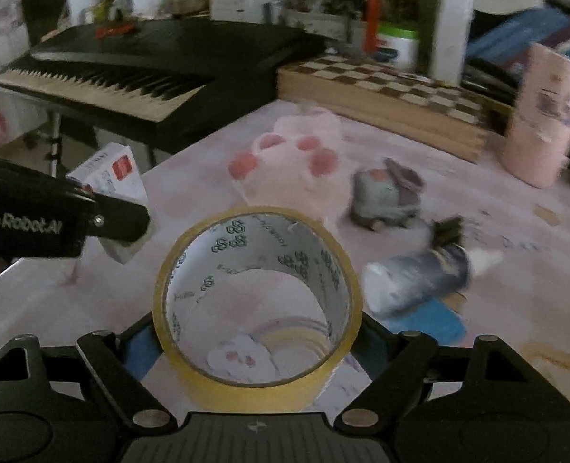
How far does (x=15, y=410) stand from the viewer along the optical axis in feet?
0.149

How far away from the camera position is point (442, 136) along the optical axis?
38.0cm

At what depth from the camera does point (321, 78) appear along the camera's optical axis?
1.408 feet

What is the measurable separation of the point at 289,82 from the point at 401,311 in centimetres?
36.3

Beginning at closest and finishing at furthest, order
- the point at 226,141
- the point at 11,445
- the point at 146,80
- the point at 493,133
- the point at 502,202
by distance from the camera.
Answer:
1. the point at 11,445
2. the point at 502,202
3. the point at 226,141
4. the point at 493,133
5. the point at 146,80

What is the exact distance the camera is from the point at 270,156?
24.1 cm

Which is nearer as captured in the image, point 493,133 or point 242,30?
point 493,133

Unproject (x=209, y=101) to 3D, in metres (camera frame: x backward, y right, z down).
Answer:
(-0.426, -0.094, -0.167)

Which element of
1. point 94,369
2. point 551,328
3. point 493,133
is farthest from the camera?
point 493,133

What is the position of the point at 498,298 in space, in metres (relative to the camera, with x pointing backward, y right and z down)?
(-0.231, 0.163, 0.050)

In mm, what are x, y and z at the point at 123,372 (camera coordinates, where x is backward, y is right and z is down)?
(-68, -35, 31)

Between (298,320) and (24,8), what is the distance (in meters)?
2.473

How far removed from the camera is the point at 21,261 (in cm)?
23.5

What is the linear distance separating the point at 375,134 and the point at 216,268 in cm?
32.3

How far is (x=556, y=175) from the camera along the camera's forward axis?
1.132ft

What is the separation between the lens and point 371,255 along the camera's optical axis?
261mm

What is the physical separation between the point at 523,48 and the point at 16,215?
649 mm

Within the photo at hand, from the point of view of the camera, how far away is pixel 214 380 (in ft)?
0.311

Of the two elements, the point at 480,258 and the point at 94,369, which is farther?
the point at 480,258

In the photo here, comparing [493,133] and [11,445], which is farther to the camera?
[493,133]

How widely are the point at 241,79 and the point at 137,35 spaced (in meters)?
0.399

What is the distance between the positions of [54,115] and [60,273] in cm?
101.9

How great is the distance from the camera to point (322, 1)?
24.75 inches
